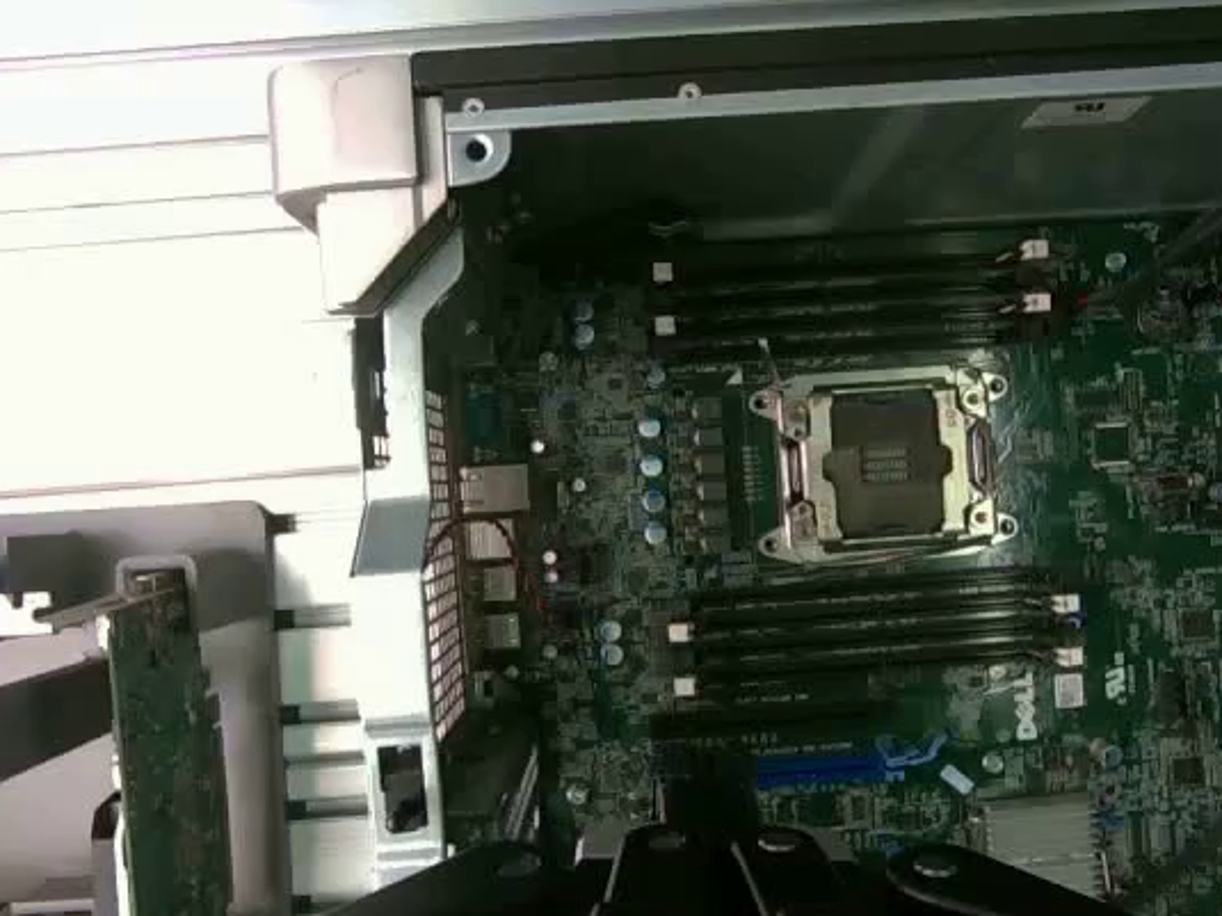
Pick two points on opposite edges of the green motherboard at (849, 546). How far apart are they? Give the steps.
Actual span: about 24.3 cm
Opposite edges: (831, 244), (869, 855)
Span in pixels = sqrt((869 - 831)^2 + (855 - 244)^2) = 612 px
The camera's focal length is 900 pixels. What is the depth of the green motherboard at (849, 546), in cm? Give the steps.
Depth = focal length * actual span / span in pixels = 900 * 24.3 / 612 = 35.7 cm
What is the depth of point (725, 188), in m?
0.302
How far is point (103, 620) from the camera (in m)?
0.285
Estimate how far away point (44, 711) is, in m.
0.320
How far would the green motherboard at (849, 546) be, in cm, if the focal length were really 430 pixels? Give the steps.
Depth = focal length * actual span / span in pixels = 430 * 24.3 / 612 = 17.1 cm
